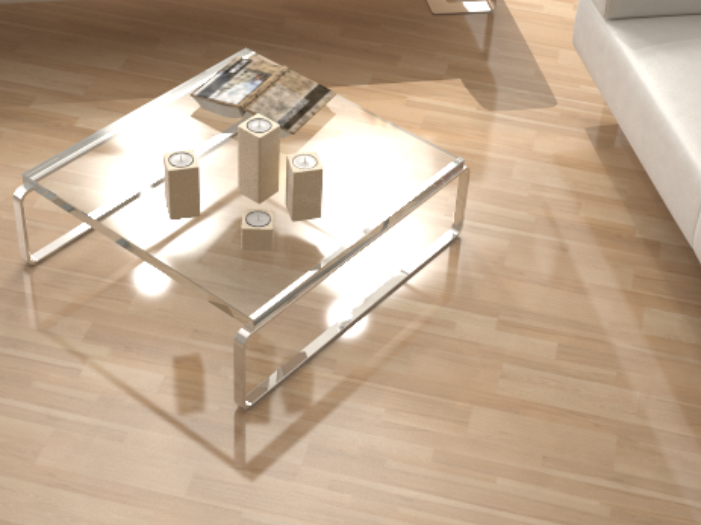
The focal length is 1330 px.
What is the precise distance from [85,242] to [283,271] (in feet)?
2.12

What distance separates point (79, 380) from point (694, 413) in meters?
1.32

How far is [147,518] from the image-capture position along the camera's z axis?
103 inches

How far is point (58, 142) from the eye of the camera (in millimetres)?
3482

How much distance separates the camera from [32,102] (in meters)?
3.61

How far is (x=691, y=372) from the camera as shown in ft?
9.72

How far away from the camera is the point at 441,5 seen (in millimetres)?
4107

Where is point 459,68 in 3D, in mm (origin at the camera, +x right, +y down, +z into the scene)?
(320, -569, 3847)

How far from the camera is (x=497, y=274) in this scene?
10.4 ft

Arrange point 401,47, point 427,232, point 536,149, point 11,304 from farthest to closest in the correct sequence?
1. point 401,47
2. point 536,149
3. point 427,232
4. point 11,304

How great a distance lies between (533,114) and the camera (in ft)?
12.1

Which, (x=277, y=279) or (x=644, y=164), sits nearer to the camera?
(x=277, y=279)

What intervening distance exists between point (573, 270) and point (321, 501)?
0.93 m

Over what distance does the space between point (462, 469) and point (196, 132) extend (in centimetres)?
102

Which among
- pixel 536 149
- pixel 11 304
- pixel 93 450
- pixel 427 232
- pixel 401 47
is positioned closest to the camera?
pixel 93 450

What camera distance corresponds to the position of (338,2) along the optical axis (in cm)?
410

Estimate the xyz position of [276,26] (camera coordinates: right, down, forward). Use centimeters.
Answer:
(-22, -71, 397)

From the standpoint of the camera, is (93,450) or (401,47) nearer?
(93,450)

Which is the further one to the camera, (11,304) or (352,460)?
(11,304)

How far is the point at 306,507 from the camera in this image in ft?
8.67

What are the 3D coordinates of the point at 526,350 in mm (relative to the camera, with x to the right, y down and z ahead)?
(397, 196, 2994)

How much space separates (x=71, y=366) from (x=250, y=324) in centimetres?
46

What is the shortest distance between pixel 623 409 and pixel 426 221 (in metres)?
0.73
